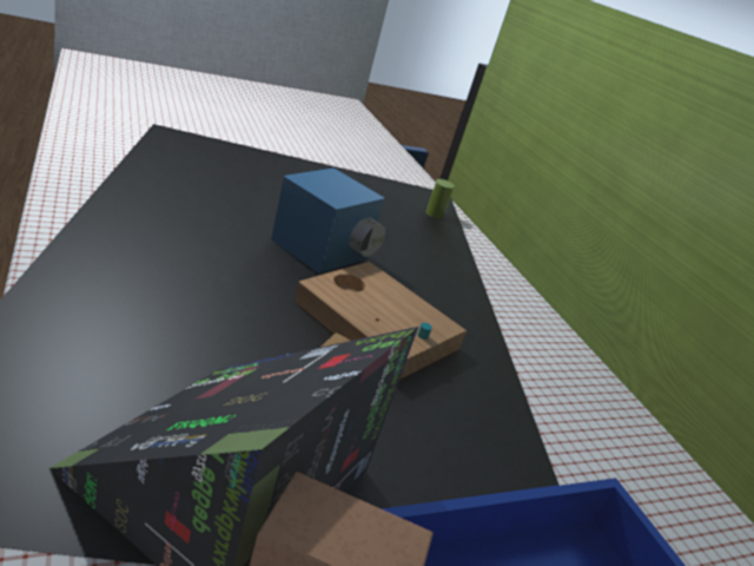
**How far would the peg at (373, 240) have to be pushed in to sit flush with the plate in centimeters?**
1.6

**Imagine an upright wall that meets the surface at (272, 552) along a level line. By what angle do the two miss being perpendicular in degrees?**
90

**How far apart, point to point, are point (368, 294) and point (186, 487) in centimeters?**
30.3

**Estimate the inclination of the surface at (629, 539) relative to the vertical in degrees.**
0

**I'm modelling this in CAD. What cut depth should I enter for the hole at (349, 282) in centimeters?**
1.1

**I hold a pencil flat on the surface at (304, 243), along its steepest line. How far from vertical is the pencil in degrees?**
0

